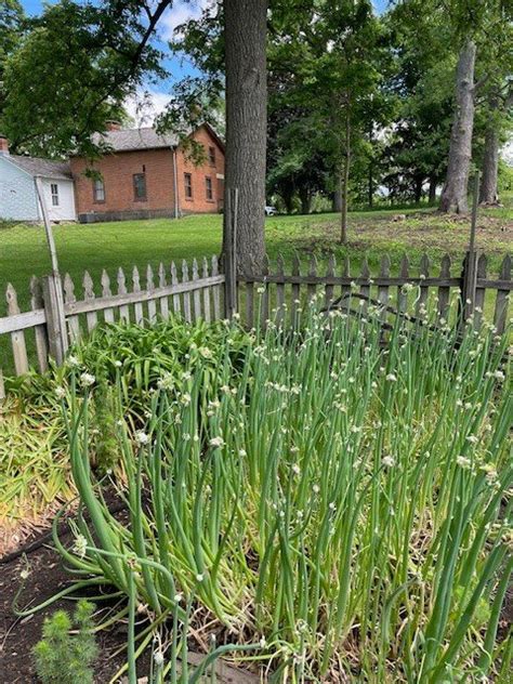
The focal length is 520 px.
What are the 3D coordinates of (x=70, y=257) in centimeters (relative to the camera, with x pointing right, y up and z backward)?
(-368, 169, -1022)

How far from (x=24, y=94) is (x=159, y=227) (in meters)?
9.56

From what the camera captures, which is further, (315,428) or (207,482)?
(207,482)

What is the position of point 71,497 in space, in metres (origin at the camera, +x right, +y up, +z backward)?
(-0.95, -0.80, -2.65)

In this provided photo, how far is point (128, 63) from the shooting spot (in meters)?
8.41

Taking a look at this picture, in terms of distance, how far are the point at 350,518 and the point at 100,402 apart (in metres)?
1.76

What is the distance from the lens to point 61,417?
289 cm

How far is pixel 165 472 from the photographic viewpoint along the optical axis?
9.08ft

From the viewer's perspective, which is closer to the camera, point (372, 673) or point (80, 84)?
point (372, 673)

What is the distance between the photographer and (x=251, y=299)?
528 centimetres

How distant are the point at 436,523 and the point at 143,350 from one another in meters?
2.16

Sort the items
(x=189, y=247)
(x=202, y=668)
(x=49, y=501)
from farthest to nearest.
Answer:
(x=189, y=247)
(x=49, y=501)
(x=202, y=668)

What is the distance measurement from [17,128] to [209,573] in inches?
381

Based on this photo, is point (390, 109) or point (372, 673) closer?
point (372, 673)

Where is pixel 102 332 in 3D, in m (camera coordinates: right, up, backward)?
(-1.13, 0.07, -3.77)

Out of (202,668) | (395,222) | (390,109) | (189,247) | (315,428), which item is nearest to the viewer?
(202,668)

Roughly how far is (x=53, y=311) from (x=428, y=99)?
25.4 m

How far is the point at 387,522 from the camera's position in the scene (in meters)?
1.41

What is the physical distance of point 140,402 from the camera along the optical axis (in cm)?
315

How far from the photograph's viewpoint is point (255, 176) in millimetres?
5672

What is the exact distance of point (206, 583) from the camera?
1.55 metres

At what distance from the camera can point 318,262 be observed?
324 inches

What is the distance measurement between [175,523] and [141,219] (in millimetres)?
28343
